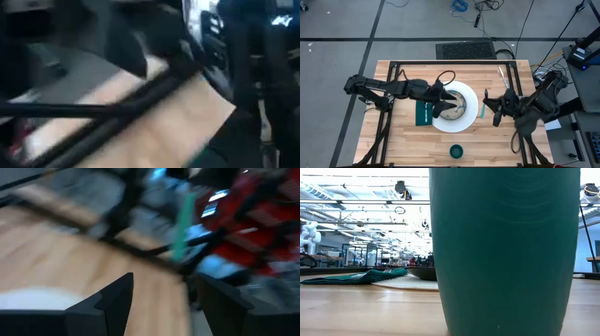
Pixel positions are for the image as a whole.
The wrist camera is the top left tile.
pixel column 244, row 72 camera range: 9.2 cm
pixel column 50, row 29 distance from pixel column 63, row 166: 55.8 cm
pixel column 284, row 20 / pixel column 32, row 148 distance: 85.9 cm
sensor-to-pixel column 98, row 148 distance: 78.9 cm
